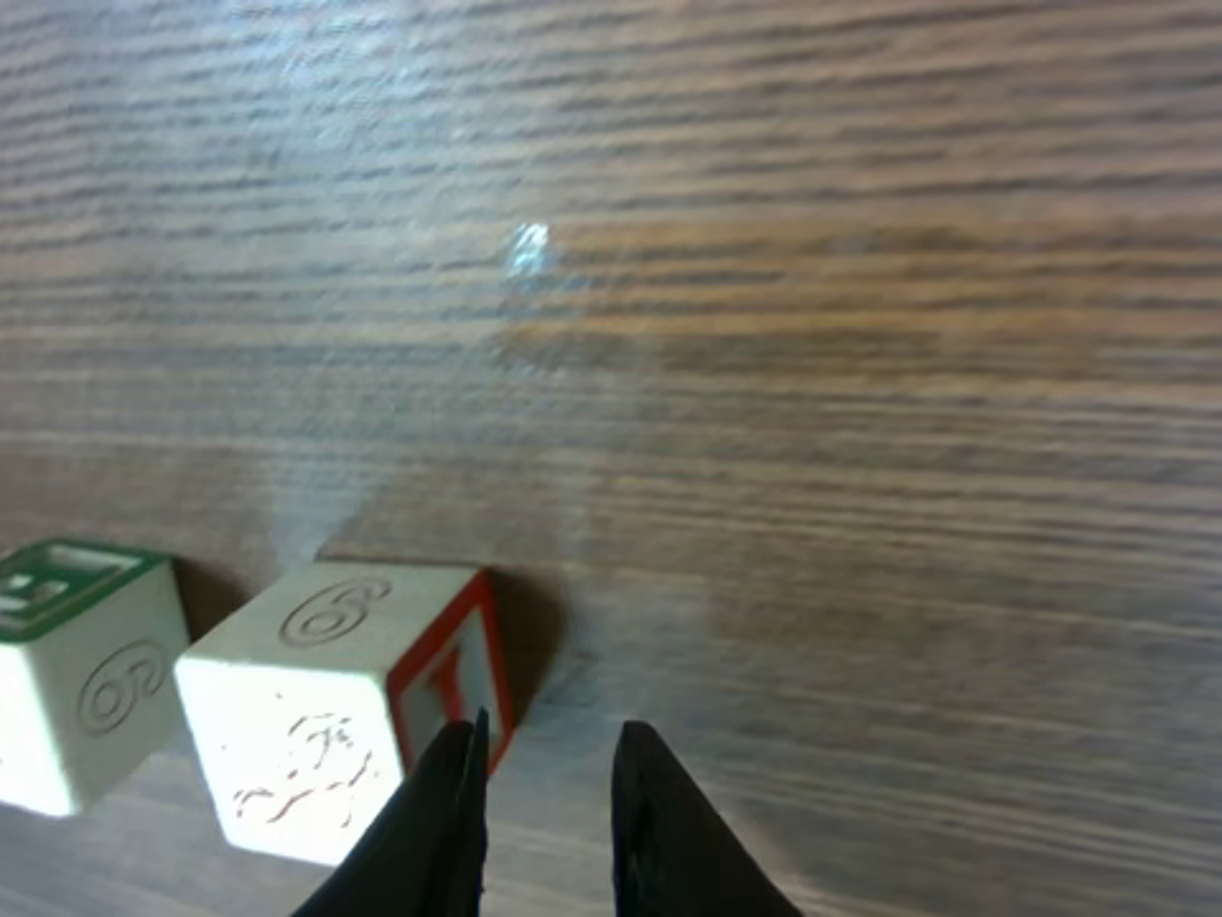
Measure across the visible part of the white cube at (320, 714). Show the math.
Real size ≈ 4.0 cm
Endpoints: (200, 751), (500, 661)
Size in pixels = sqrt((500 - 200)^2 + (751 - 661)^2) = 313 px
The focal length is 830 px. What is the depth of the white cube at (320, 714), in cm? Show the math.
Distance = focal length * real size / size in pixels = 830 * 4.0 / 313 = 10.6 cm
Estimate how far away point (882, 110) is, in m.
0.08
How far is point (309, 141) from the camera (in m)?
0.10
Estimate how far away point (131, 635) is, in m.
0.13
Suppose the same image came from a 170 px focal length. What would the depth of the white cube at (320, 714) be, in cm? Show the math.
Distance = focal length * real size / size in pixels = 170 * 4.0 / 313 = 2.2 cm
